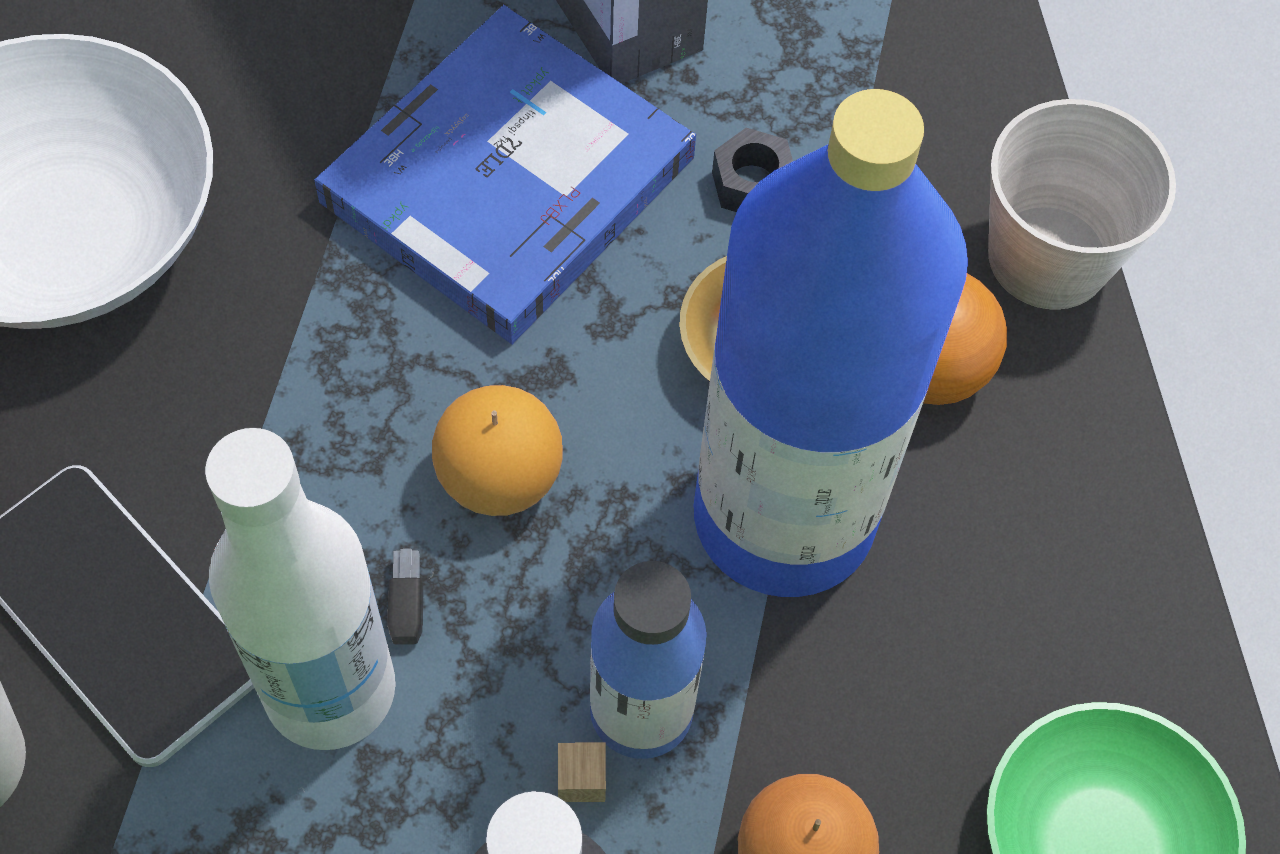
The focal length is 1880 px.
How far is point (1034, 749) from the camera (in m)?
0.832
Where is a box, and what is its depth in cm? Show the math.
Location: (506, 172)
Edge pixels: (407, 267), (599, 70)
Size in the image = sqrt((599 - 407)^2 + (267 - 70)^2) = 275 px
Real size: about 14.8 cm
Depth = focal length * real size / size in the image = 1880 * 14.8 / 275 = 101.2 cm
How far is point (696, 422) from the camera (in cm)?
91.8
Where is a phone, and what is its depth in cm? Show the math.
Location: (116, 616)
Edge pixels: (53, 665), (173, 562)
Size in the image = sqrt((173 - 53)^2 + (665 - 562)^2) = 158 px
Real size: about 6.9 cm
Depth = focal length * real size / size in the image = 1880 * 6.9 / 158 = 82.1 cm
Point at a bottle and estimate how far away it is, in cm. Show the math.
Location: (296, 597)
Edge pixels: (222, 619), (363, 556)
Size in the image = sqrt((363 - 222)^2 + (619 - 556)^2) = 154 px
Real size: about 5.8 cm
Depth = focal length * real size / size in the image = 1880 * 5.8 / 154 = 70.8 cm
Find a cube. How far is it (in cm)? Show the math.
Location: (581, 772)
Edge pixels: (582, 743), (582, 801)
Size in the image = 801 - 743 = 58 px
Real size: about 2.5 cm
Depth = focal length * real size / size in the image = 1880 * 2.5 / 58 = 81.0 cm
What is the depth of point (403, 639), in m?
0.854
